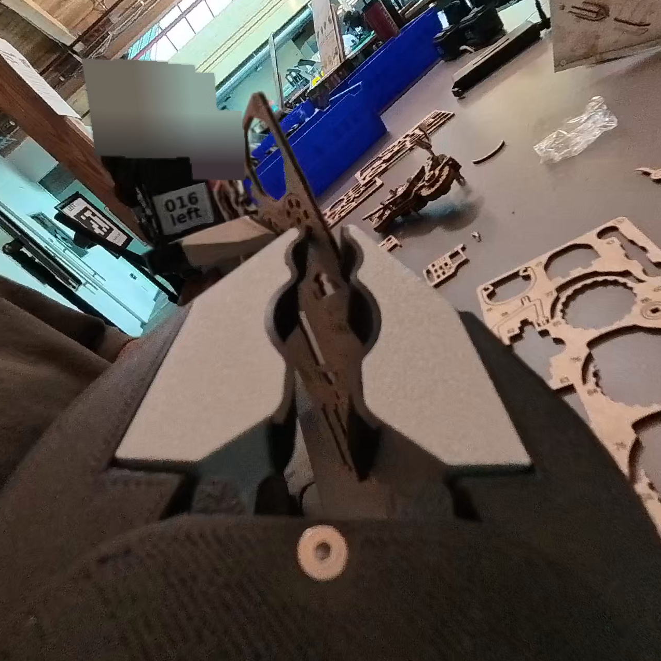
(1) I want the one farther from the camera, the partly built model at (415, 192) or pixel (173, 368).
Solution: The partly built model at (415, 192) is deeper.
(2) Check whether the distance from the camera to pixel (514, 321) exceeds 11 cm. Answer yes or no.
Solution: Yes
(3) Could you check which is nearer to the camera, pixel (505, 69) or pixel (500, 324)?
Solution: Pixel (500, 324) is nearer the lens.
(4) Judge whether pixel (448, 643) lies more than 10 cm away from the camera. Answer yes or no.
Solution: No
(5) Estimate the camera's range to pixel (92, 492).
Solution: Roughly 6.4 cm from the viewpoint.
